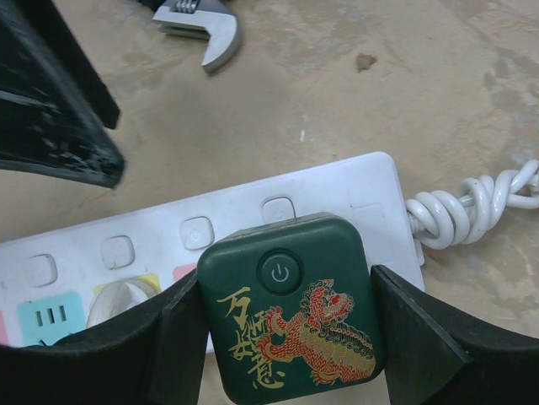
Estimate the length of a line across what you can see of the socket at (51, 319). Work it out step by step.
True span ≈ 3.3 cm
Edge pixels: (20, 327), (84, 312)
Span in pixels = √((84 - 20)² + (327 - 312)²) = 66 px
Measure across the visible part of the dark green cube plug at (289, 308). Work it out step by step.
True span ≈ 5.4 cm
Edge pixels: (210, 327), (372, 290)
Span in pixels = √((372 - 210)² + (327 - 290)²) = 166 px
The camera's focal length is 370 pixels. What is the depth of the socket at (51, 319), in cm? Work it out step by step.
Depth = focal length · true span / span in pixels = 370 · 3.3 / 66 = 18.5 cm
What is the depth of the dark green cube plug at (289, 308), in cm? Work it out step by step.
Depth = focal length · true span / span in pixels = 370 · 5.4 / 166 = 12.0 cm
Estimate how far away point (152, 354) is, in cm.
8.1
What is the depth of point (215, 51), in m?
0.264
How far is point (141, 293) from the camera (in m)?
0.172
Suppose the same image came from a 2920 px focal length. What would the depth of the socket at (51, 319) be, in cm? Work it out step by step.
Depth = focal length · true span / span in pixels = 2920 · 3.3 / 66 = 146.0 cm
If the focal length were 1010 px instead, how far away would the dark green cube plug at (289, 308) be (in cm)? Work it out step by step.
Depth = focal length · true span / span in pixels = 1010 · 5.4 / 166 = 32.9 cm
